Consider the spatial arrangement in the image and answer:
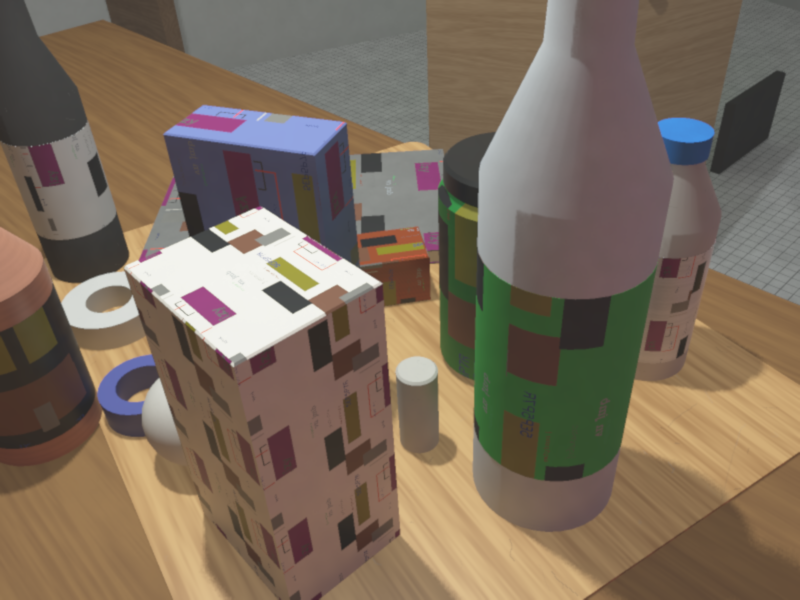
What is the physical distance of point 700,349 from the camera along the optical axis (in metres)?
0.49

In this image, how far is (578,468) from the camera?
14.00 inches

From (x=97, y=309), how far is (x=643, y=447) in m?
0.38

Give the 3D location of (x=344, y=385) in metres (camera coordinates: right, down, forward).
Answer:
(-0.022, 0.034, 0.300)

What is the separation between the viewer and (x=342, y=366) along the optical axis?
0.966 ft

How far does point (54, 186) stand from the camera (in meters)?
0.53

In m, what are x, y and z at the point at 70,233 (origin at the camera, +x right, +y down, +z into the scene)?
(-0.242, -0.049, 0.553)

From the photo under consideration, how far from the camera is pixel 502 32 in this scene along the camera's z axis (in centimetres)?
147.8

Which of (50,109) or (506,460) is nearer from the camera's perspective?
(506,460)

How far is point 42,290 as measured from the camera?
0.40 meters

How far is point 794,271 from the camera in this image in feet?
5.83

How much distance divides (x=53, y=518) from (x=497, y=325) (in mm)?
267

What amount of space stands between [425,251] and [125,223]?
28.7 cm

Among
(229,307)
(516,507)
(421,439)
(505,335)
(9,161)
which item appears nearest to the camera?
(229,307)

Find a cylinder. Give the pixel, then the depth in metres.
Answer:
(418,404), 0.404 metres

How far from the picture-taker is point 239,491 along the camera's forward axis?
1.063ft

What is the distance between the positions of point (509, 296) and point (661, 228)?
0.06m

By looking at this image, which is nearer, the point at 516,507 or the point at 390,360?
the point at 516,507
